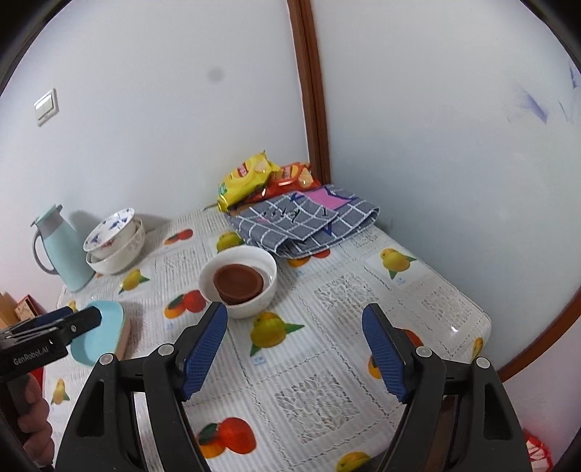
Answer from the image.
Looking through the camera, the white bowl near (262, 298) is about 29.0 centimeters away.
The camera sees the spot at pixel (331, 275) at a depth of 37.1 centimeters.
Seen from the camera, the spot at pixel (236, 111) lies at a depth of 54.7 centimeters.
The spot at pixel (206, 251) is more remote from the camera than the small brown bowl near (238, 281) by 13.9 centimeters.
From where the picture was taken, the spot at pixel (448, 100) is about 27.1 centimeters away.
